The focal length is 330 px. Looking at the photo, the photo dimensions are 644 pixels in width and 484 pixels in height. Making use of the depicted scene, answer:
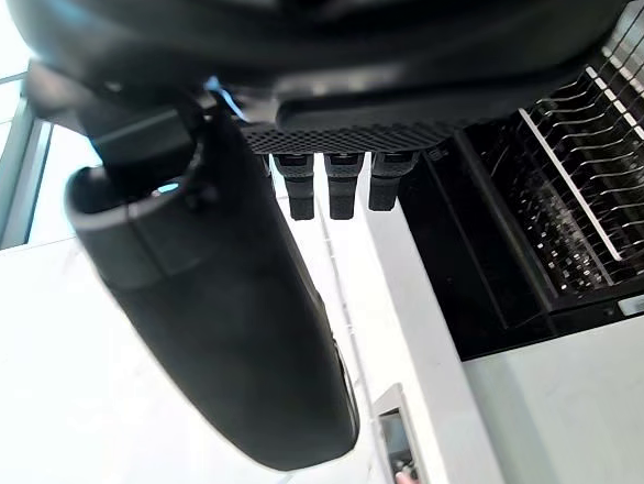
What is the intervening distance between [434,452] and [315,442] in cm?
21.1

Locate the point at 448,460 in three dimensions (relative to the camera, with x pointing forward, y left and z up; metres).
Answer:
(0.231, -0.089, -0.154)

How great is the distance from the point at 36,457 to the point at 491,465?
2.318 ft

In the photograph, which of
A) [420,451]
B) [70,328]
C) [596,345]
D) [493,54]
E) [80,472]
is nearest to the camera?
[493,54]

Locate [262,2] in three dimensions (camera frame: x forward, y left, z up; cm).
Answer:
(3.8, 0.7, 2.7)

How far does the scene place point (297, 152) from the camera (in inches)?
3.55

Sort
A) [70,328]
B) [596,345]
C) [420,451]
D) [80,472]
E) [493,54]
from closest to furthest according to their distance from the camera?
[493,54] < [420,451] < [596,345] < [80,472] < [70,328]

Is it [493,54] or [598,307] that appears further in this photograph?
[598,307]

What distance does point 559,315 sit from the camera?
318 mm

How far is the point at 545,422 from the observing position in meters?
0.27

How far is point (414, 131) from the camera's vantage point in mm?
73

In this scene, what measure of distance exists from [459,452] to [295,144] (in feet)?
0.83

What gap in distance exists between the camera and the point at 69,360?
618 millimetres

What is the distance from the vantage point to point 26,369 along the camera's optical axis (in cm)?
61.3

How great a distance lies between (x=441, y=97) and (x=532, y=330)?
13.16 inches

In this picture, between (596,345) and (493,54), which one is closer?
(493,54)

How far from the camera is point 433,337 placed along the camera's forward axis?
0.27 m

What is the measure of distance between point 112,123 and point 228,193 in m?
0.02

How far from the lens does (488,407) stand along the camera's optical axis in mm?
275

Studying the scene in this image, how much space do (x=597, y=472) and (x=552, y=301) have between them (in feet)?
0.46

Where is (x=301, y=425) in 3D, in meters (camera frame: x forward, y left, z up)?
(0.068, 0.004, -0.038)

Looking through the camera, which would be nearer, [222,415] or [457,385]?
[222,415]

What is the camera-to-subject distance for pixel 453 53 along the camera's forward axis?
0.04 m
